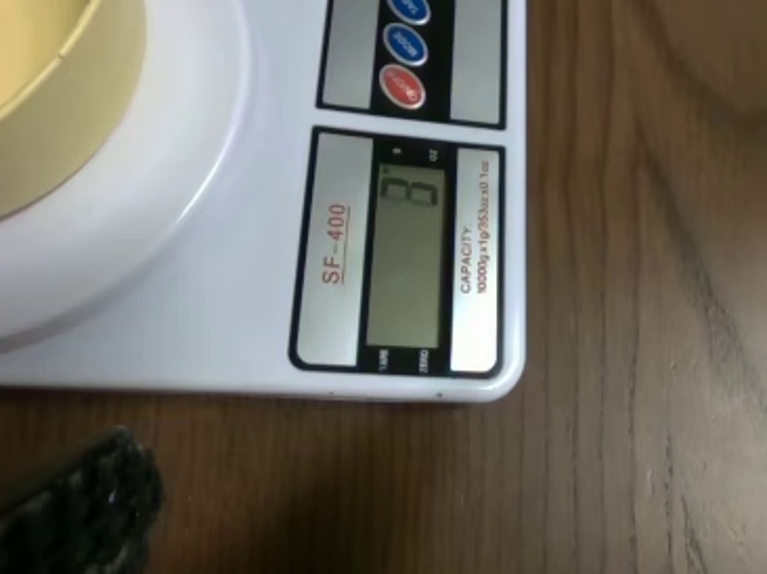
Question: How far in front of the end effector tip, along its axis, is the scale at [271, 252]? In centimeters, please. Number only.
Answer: 8.8

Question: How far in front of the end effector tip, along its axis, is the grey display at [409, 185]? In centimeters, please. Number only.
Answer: 10.9

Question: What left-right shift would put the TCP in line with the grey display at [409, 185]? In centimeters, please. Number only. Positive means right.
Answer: -2.0

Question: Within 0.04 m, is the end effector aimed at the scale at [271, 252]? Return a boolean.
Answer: false

